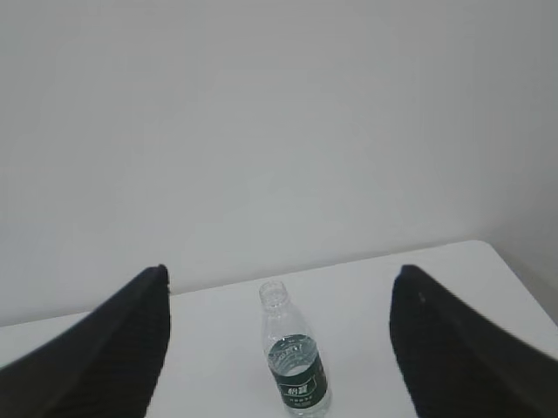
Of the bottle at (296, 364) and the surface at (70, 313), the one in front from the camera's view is the bottle at (296, 364).
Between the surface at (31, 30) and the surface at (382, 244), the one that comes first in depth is the surface at (31, 30).
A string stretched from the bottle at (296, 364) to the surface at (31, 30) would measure 53.4 centimeters.
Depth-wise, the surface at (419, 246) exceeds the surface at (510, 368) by 68.2 centimeters.
